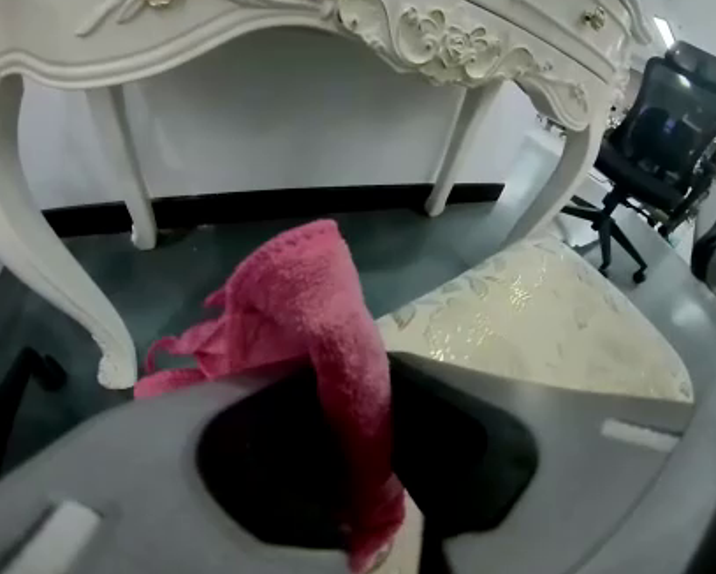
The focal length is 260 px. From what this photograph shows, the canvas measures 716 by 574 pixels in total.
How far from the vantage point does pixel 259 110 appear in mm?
523

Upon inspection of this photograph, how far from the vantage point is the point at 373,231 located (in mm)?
857

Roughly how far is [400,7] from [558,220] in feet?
4.698

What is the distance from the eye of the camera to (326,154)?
0.689 meters

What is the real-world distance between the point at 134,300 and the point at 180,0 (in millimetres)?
671

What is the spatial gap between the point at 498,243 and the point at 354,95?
76.2 cm

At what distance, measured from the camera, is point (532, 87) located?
0.252 m

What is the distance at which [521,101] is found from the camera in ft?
2.431

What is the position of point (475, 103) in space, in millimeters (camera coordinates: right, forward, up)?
(351, 607, 517)

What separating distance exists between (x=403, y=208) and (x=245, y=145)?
60.7cm

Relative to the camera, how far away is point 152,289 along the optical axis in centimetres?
57.4

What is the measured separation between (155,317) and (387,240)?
68.6cm

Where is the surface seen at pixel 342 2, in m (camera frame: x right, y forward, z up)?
(-0.012, 0.124, 0.206)

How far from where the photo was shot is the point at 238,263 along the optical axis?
680mm

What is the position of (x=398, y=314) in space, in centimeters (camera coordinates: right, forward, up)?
(2.4, 16.0, -1.7)

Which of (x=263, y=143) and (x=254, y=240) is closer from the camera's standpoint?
(x=263, y=143)

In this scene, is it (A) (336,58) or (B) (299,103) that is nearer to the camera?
(A) (336,58)

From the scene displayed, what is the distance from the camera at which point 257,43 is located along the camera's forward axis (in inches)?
15.55

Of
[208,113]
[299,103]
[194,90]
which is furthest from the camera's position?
[299,103]

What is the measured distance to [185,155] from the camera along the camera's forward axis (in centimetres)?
54.4

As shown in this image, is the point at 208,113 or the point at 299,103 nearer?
the point at 208,113

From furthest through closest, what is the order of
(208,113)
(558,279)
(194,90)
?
1. (208,113)
2. (194,90)
3. (558,279)

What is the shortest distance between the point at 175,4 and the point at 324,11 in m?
0.107
